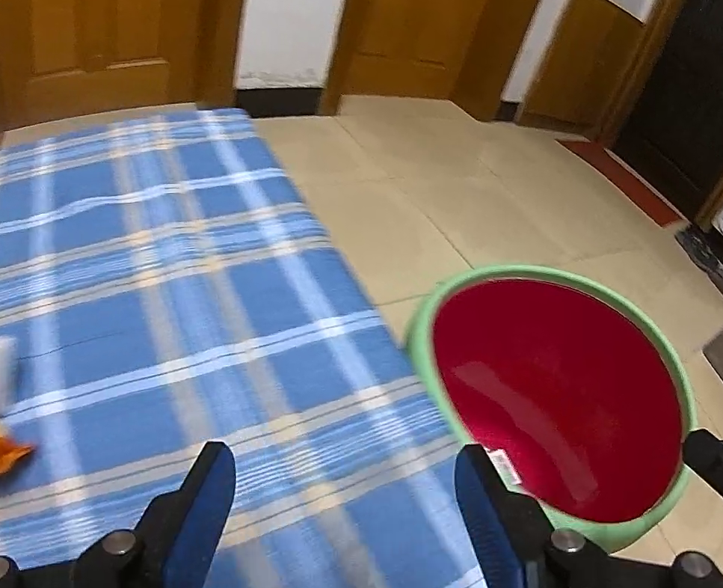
**Assess if the surface at 473,360 is at a larger distance from the camera than the surface at 46,293.**
Yep

**How far into the scene is the surface at 520,220, counting from the camera? In meters, please.**
1.53

**distance from camera to the surface at 658,136? In meters, please.**
2.23

**Straight-line distance, the surface at 309,64 to the surface at 78,303? In meters, please.**
1.57

**The surface at 78,303 vs the surface at 309,64, which is nearer the lens?**
surface at 78,303

**How far from the camera would you say the surface at 564,268 is? In meters, please.**
1.39

